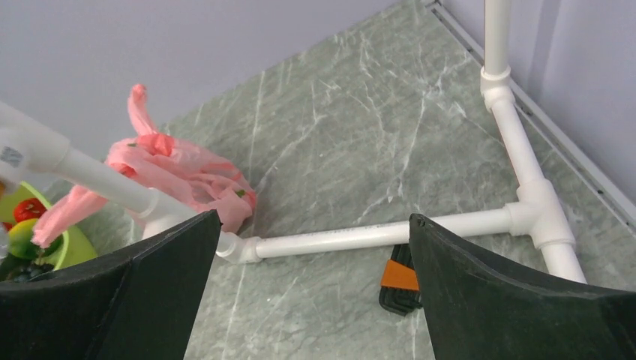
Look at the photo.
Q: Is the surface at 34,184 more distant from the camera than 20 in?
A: Yes
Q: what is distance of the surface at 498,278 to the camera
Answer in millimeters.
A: 75 mm
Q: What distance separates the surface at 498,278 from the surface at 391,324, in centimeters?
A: 30.3 cm
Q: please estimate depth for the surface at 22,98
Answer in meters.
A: 0.596 m
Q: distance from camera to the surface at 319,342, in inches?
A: 14.3 in
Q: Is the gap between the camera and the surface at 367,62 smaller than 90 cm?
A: Yes
